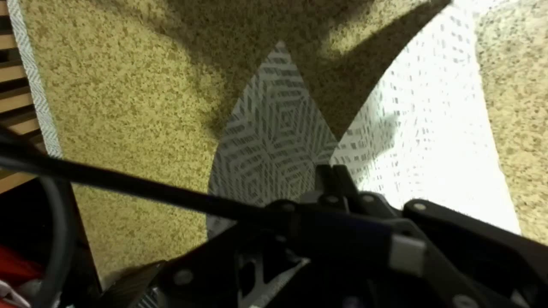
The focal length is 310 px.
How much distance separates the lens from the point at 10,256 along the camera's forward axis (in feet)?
2.250

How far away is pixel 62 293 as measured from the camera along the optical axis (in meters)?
0.697

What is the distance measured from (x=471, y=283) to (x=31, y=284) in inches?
33.57

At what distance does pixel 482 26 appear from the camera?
267 mm

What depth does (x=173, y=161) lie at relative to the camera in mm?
436

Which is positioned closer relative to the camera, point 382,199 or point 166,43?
point 382,199

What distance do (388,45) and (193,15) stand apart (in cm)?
20.2

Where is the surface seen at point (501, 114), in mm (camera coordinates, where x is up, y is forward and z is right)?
(38, 294, 211)

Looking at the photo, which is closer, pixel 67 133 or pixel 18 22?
pixel 67 133

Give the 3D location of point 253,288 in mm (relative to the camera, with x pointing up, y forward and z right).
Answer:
(-45, 105, -7)

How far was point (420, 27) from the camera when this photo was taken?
0.281 m

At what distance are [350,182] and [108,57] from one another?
36.7 centimetres

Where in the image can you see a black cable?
(128,183)

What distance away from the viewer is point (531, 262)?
0.092m

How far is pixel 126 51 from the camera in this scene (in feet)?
1.237

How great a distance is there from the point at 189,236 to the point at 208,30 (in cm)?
31.6

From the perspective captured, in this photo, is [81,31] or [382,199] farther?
[81,31]

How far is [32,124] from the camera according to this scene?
2.395 ft
